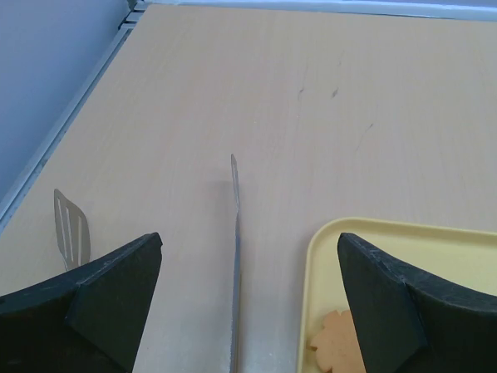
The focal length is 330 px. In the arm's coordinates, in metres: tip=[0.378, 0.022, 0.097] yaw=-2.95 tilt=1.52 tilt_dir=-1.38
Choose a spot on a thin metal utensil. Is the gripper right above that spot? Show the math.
Thin metal utensil: at (235, 274)
Where the gripper would land: (258, 301)
Error right in the picture ≈ -0.017 m
Error up in the picture ≈ 0.020 m
Picture right, in the arm's axes = (cos(yaw), sin(yaw)) = (cos(-2.95), sin(-2.95)) = (-0.982, -0.190)
Picture up, in the arm's axes = (-sin(yaw), cos(yaw)) = (0.190, -0.982)
Move = error right · picture right + error up · picture up = -0.017 · (-0.982, -0.190) + 0.020 · (0.190, -0.982) = (0.020, -0.016) m
New position = tip + move = (0.378, 0.022) + (0.020, -0.016) = (0.398, 0.006) m
Distance to move = √(0.020² + (-0.016)²) = 0.026 m
Lined up (within 0.02 m)? 0.026 ≥ 0.02, so no
